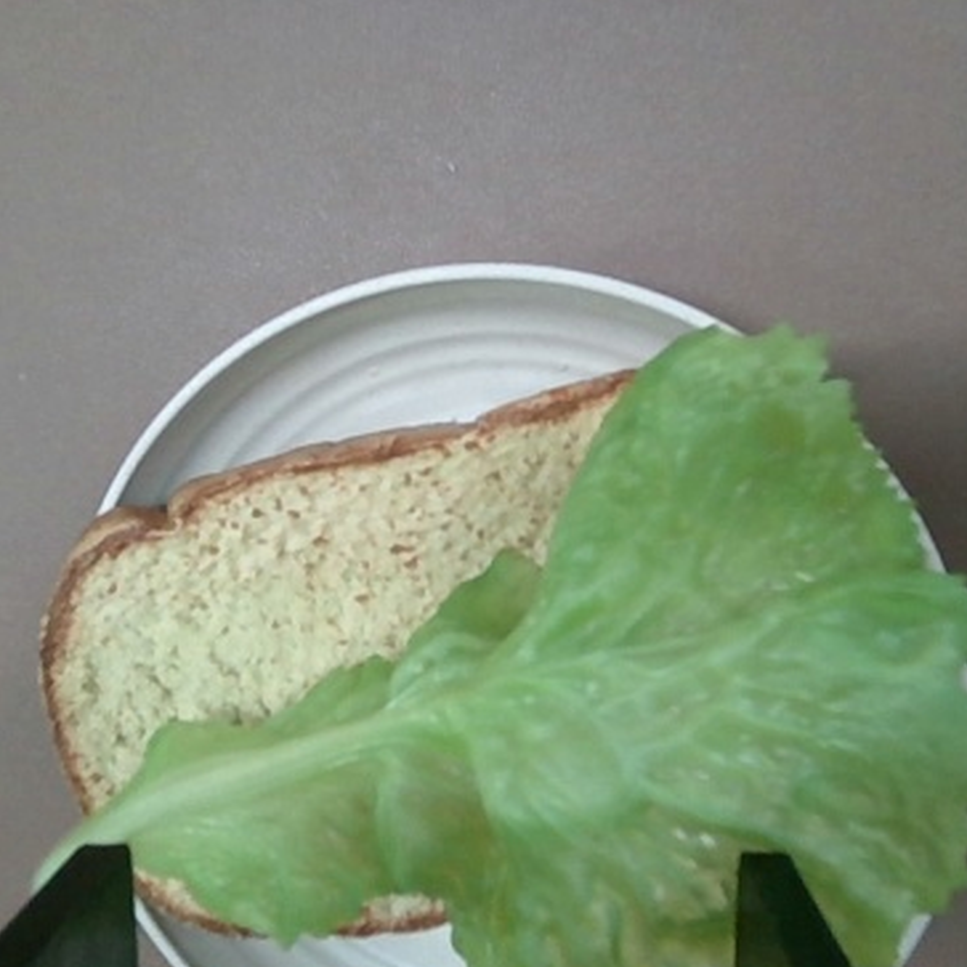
**How far are the tips of the gripper jaws from the ruffled lettuce leaf @ (694,710)? A rough figure will do. Write numbers in words.**
Five centimetres

